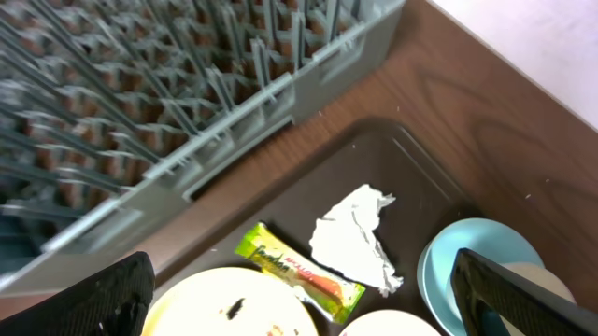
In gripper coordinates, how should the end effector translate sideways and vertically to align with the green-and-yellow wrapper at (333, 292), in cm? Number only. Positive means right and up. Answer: [3.8, -18.1]
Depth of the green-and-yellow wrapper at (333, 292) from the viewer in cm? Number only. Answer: 31.7
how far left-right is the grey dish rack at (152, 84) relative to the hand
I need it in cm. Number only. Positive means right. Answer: -18.0
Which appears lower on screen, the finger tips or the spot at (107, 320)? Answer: the spot at (107, 320)
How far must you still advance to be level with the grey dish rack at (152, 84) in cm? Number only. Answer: 31.0
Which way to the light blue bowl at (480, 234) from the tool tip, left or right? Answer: right
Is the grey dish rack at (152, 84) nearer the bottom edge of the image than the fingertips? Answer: no
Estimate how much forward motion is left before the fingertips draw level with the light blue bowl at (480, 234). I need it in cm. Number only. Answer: 17.3
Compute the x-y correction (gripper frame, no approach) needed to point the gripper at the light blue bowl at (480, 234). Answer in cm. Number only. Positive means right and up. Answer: [18.2, -11.5]
